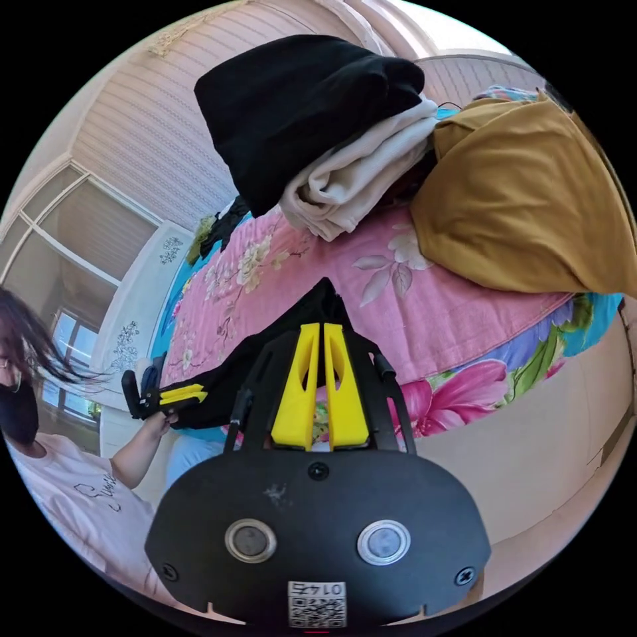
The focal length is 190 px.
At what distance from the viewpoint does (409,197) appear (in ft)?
0.926

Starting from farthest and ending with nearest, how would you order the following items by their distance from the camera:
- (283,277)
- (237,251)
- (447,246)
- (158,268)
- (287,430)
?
1. (158,268)
2. (237,251)
3. (283,277)
4. (447,246)
5. (287,430)

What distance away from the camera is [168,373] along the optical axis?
71.9 centimetres

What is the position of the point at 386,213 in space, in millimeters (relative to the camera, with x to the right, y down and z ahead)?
(125, -208, 300)

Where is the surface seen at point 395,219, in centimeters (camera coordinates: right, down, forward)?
(13.4, -18.6, 28.3)

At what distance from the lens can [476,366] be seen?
0.166 metres

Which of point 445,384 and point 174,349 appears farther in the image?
point 174,349

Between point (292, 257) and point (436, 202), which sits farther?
point (292, 257)

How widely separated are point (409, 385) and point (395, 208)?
306 millimetres

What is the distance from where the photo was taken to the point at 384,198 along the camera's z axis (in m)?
0.285

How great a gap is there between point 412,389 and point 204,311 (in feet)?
2.456

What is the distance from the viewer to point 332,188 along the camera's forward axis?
0.615 ft

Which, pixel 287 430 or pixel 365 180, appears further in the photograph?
pixel 365 180

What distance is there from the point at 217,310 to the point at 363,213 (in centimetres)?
55.3

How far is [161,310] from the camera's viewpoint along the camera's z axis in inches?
52.22

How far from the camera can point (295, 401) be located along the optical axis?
7.0cm

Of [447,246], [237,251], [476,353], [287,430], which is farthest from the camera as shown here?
[237,251]

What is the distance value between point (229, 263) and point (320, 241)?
510 mm

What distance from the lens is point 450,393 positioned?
179mm

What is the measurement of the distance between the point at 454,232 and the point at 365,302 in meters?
0.161

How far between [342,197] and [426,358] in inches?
8.63

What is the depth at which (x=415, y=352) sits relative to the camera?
20.9cm

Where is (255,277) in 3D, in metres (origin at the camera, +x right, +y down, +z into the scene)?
(-0.177, -0.131, 0.483)
